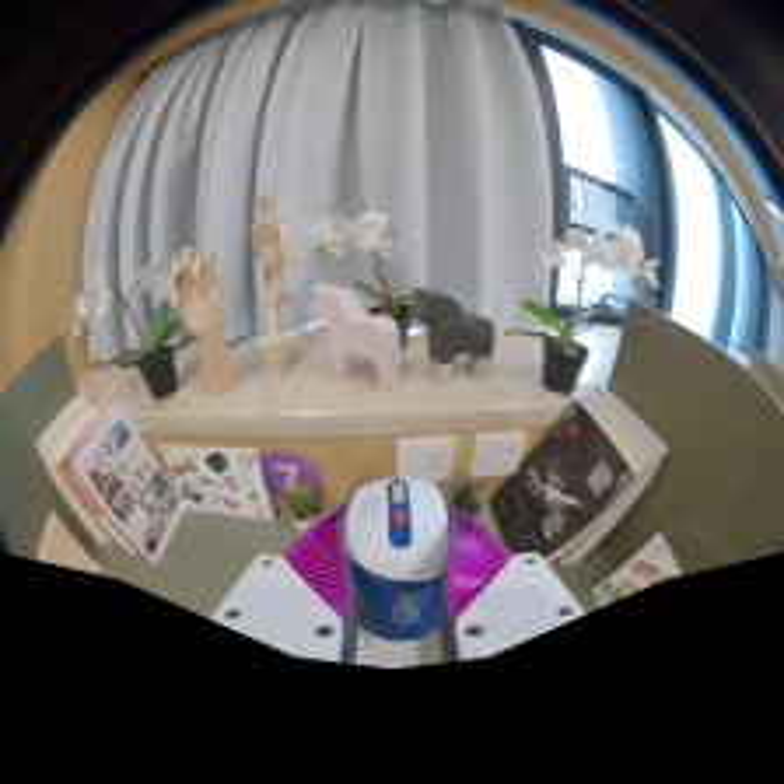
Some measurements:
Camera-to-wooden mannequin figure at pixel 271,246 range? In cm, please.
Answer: 45.9 cm.
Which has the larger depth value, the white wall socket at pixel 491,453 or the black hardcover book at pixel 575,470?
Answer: The white wall socket.
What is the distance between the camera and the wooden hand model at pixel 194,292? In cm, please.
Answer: 37.6 cm.
